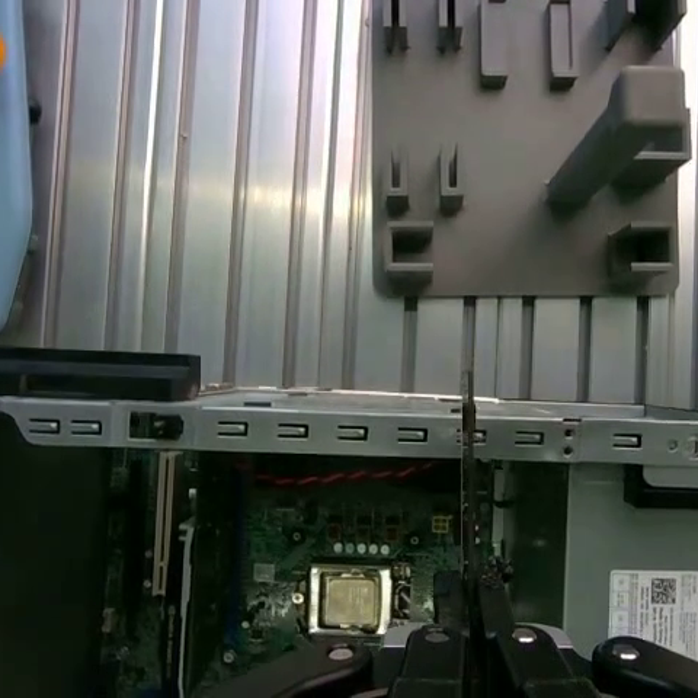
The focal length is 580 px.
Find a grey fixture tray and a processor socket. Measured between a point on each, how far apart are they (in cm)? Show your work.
Grey fixture tray: pixel (531, 117), depth ≈ 38.9 cm
Processor socket: pixel (348, 595), depth ≈ 36.1 cm
Difference across the image ≈ 33.5 cm
Depth difference = 38.9 − 36.1 = 2.8 cm
Straight-line distance = √(difference across the image² + depth difference²) = √(33.5² + 2.8²) = 33.6 cm
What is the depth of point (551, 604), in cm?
25.0
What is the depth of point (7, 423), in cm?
21.5
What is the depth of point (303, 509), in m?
0.367
